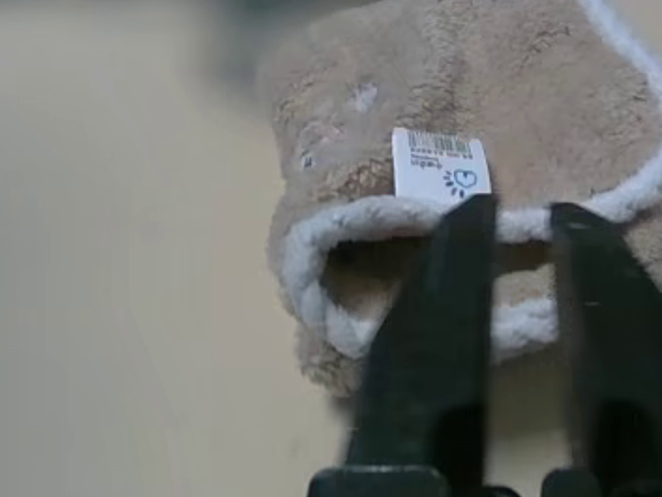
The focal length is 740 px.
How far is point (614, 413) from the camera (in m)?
0.08
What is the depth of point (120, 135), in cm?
30.1
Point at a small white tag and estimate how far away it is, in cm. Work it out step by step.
Pixel: (441, 167)
Endpoints: (394, 162), (489, 175)
Size in pixels = √((489 - 394)² + (175 - 162)²) = 96 px
Physical size ≈ 2.6 cm
Depth = focal length · physical size / size in pixels = 740 · 2.6 / 96 = 20.0 cm
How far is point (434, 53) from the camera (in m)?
0.24
